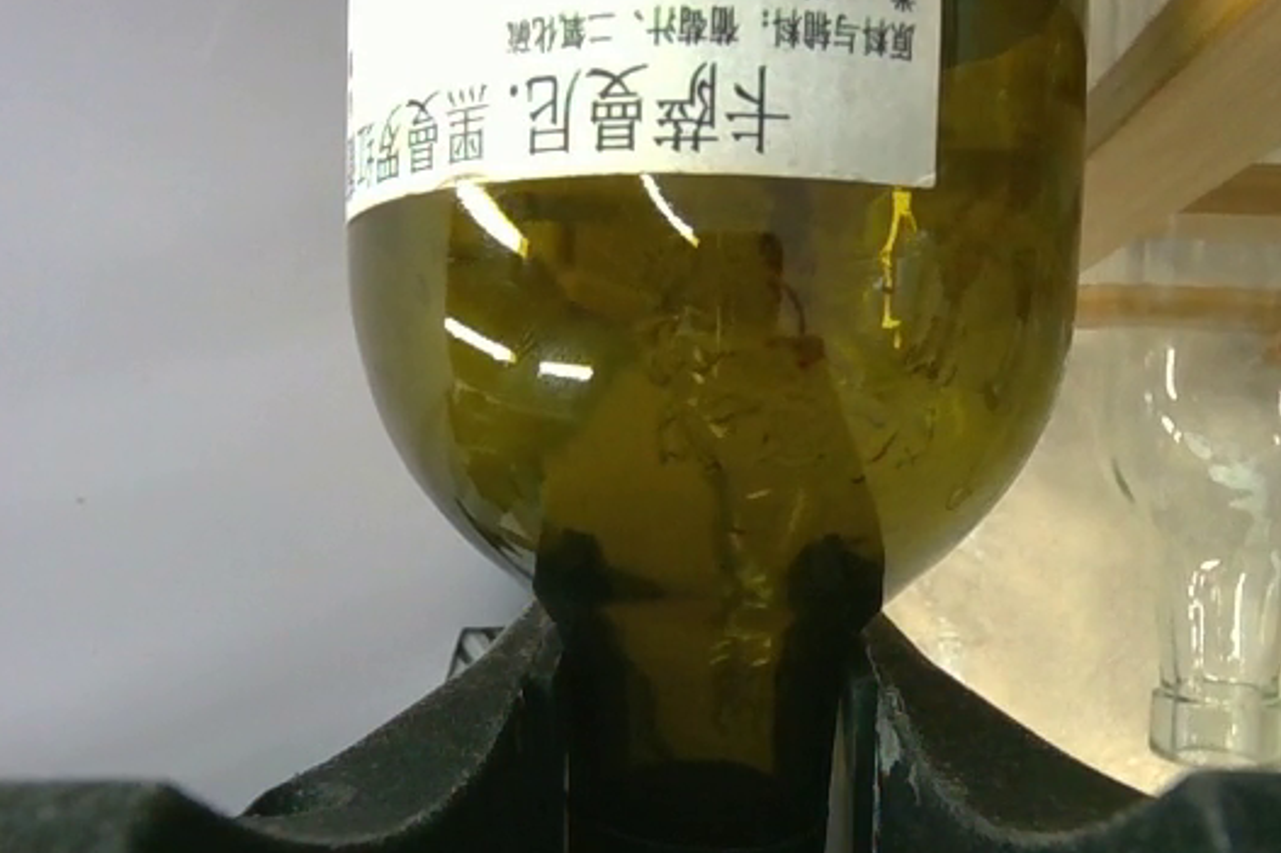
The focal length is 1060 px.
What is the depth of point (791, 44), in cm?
8.0
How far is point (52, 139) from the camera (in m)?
0.381
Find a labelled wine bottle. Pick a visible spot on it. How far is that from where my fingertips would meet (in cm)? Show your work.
Where the fingertips would meet: at (705, 597), depth ≈ 15.0 cm
Labelled wine bottle: at (715, 95), depth ≈ 7.9 cm
Forward = object depth - fingertip depth = 7.9 - 15.0 = -7.1 cm
Right of the fingertips ≈ 0.2 cm
Down from the fingertips ≈ -4.5 cm
Total distance = √(forward² + right² + down²) = √((-7.1)² + 0.2² + (-4.5)²) = 8.4 cm
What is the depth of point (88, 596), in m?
0.471
